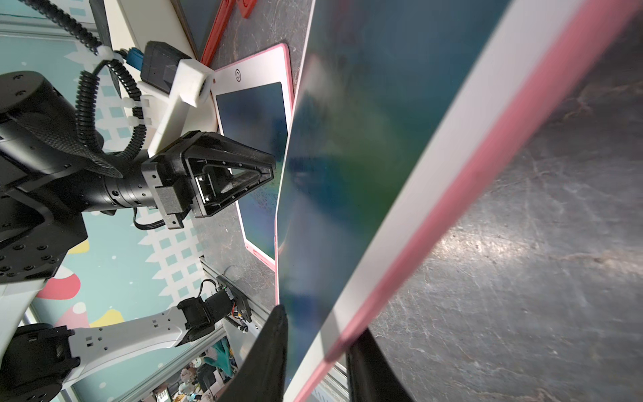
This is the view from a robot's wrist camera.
### Can you estimate how far the spot at <271, 83> is from the spot at <112, 240>? Measure in centimetres. Number only.
78.7

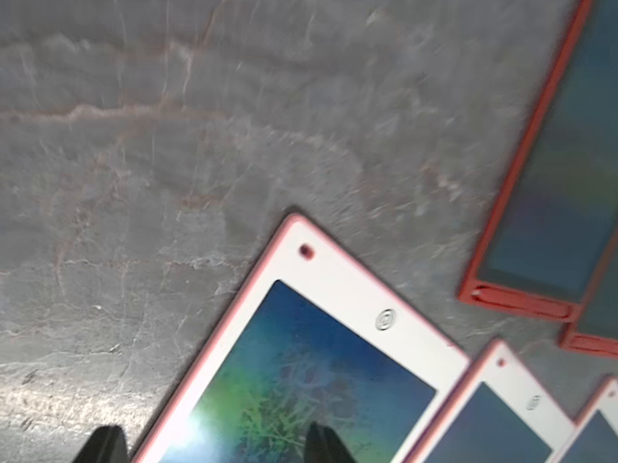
### Can you estimate how far the spot at <308, 203> is from the spot at <611, 284>? Measure in centimetres. Number only.
29.5

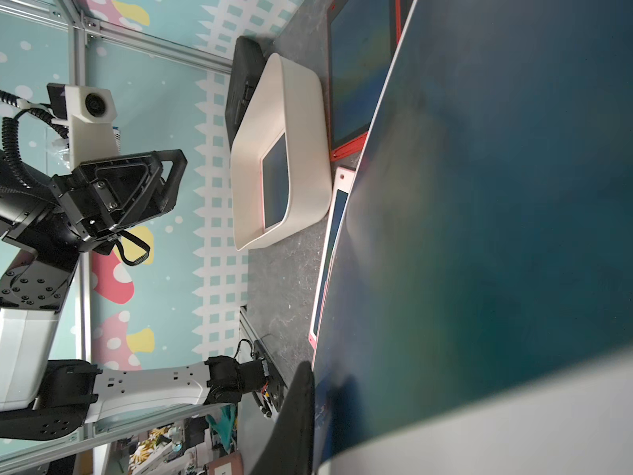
### Can you estimate how far the spot at <354, 109> is from the spot at <165, 199>? Measure in centimetres. Number only.
25.3

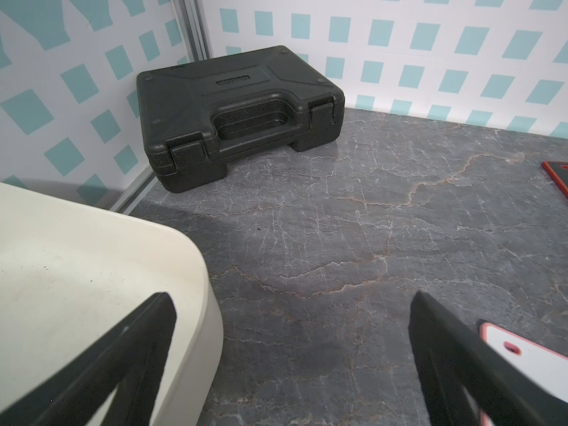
### Can you estimate how far the spot at <529, 197> is from the spot at <252, 50>? Measure in centimetres. Number only.
49.5

